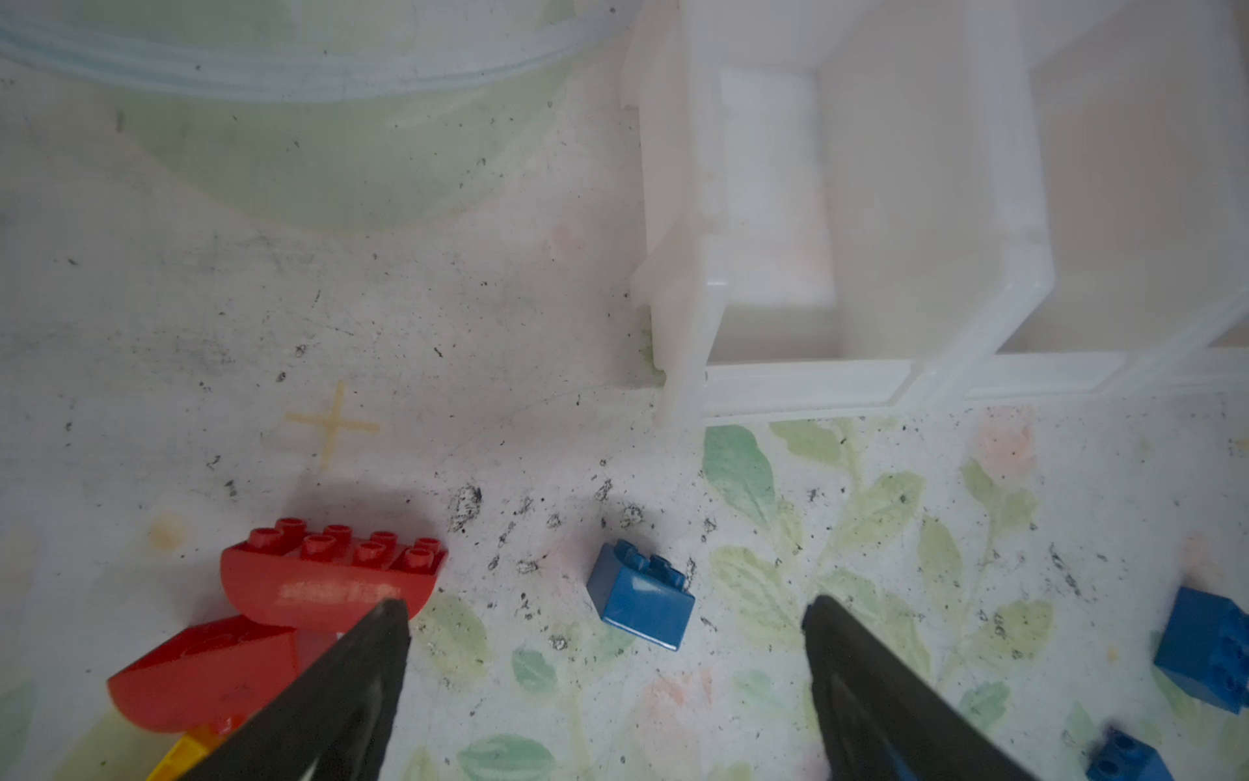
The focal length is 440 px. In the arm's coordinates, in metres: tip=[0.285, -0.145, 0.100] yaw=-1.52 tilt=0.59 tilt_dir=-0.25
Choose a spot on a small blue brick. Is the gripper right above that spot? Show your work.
Small blue brick: at (635, 587)
Spot straight below the gripper: (568, 528)
Error right in the picture: about 0.021 m
Error up in the picture: about -0.014 m
Picture right, in the arm's axes = (cos(yaw), sin(yaw)) = (cos(-1.52), sin(-1.52)) = (0.051, -0.999)
Picture up, in the arm's axes = (-sin(yaw), cos(yaw)) = (0.999, 0.051)
Move = error right * picture right + error up * picture up = 0.021 * (0.051, -0.999) + (-0.014) * (0.999, 0.051) = (-0.013, -0.022) m
New position = tip + move = (0.285, -0.145) + (-0.013, -0.022) = (0.272, -0.167) m
Distance to move = sqrt((-0.013)^2 + (-0.022)^2) = 0.026 m
Lined up (within 0.02 m)? 0.026 >= 0.02, so no
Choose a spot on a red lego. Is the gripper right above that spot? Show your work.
Red lego: at (296, 578)
Spot straight below the gripper: (568, 528)
Error right in the picture: about -0.089 m
Error up in the picture: about -0.004 m
Picture right, in the arm's axes = (cos(yaw), sin(yaw)) = (cos(-1.52), sin(-1.52)) = (0.051, -0.999)
Picture up, in the arm's axes = (-sin(yaw), cos(yaw)) = (0.999, 0.051)
Move = error right * picture right + error up * picture up = -0.089 * (0.051, -0.999) + (-0.004) * (0.999, 0.051) = (-0.009, 0.089) m
New position = tip + move = (0.285, -0.145) + (-0.009, 0.089) = (0.276, -0.056) m
Distance to move = sqrt((-0.009)^2 + 0.089^2) = 0.089 m
Lined up (within 0.02 m)? 0.089 >= 0.02, so no
